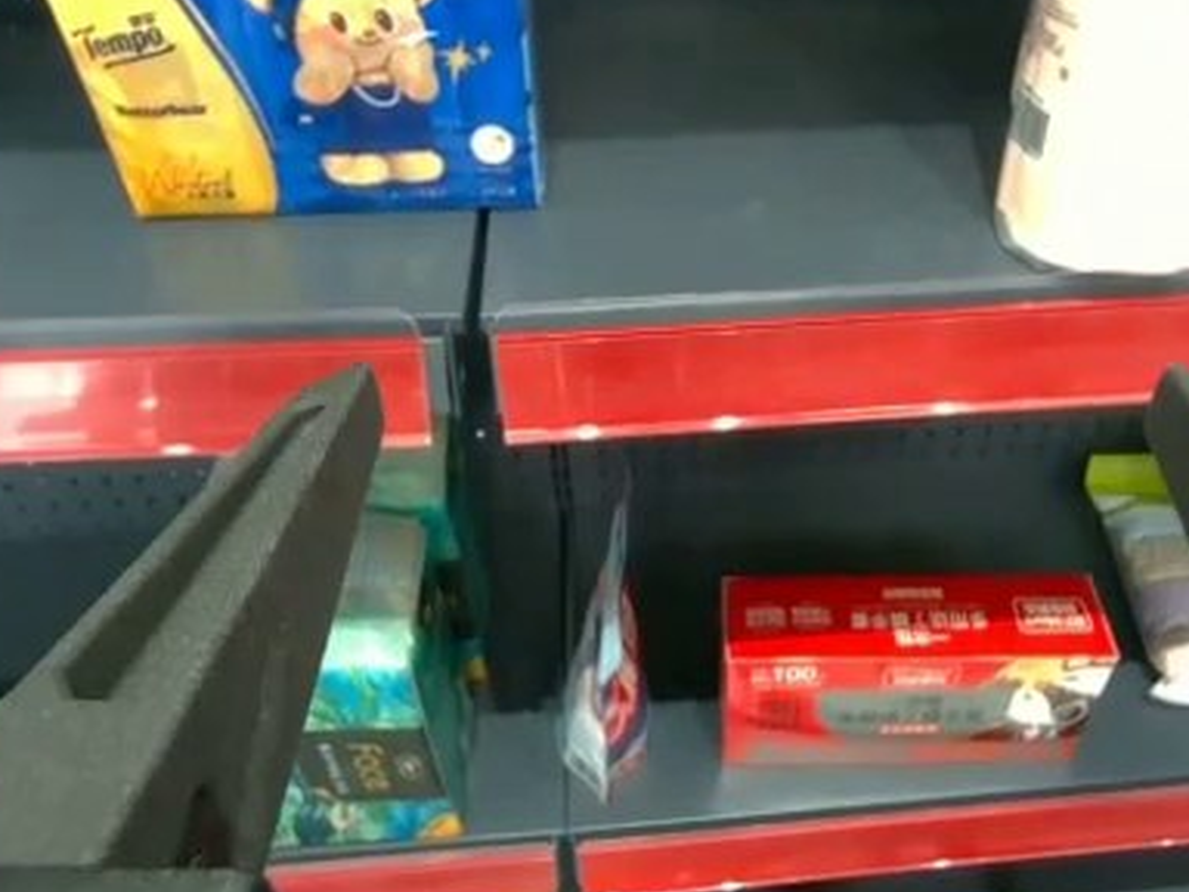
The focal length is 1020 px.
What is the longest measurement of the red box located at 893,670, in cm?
About 23.3 cm
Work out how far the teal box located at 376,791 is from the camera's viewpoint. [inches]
About 22.7 in
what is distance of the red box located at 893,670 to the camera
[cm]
About 60.8 cm
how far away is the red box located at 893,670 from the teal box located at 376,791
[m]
About 0.307 m
